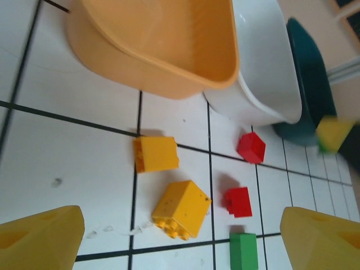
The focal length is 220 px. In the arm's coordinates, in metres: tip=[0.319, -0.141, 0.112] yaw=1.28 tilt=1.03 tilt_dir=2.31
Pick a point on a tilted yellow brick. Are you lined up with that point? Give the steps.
Tilted yellow brick: pixel (181, 210)
Spot straight below the gripper: (91, 218)
Gap right in the image ≈ 0.062 m
Gap up in the image ≈ 0.007 m
Image right, in the arm's axes = (cos(yaw), sin(yaw)) = (cos(1.28), sin(1.28)) = (0.287, 0.958)
Image up, in the arm's axes = (-sin(yaw), cos(yaw)) = (-0.958, 0.287)
Move = gap right * image right + gap up * image up = 0.062 * (0.287, 0.958) + 0.007 * (-0.958, 0.287) = (0.011, 0.061) m
New position = tip + move = (0.319, -0.141) + (0.011, 0.061) = (0.330, -0.080) m
Distance to move = sqrt(0.011^2 + 0.061^2) = 0.062 m
Lined up (within 0.02 m)? 0.062 >= 0.02, so no
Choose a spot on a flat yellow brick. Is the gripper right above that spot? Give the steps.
Flat yellow brick: pixel (156, 153)
Spot straight below the gripper: (91, 218)
Gap right in the image ≈ 0.045 m
Gap up in the image ≈ 0.056 m
Image right, in the arm's axes = (cos(yaw), sin(yaw)) = (cos(1.28), sin(1.28)) = (0.287, 0.958)
Image up, in the arm's axes = (-sin(yaw), cos(yaw)) = (-0.958, 0.287)
Move = gap right * image right + gap up * image up = 0.045 * (0.287, 0.958) + 0.056 * (-0.958, 0.287) = (-0.041, 0.059) m
New position = tip + move = (0.319, -0.141) + (-0.041, 0.059) = (0.278, -0.082) m
Distance to move = sqrt((-0.041)^2 + 0.059^2) = 0.072 m
Lined up (within 0.02 m)? 0.072 >= 0.02, so no
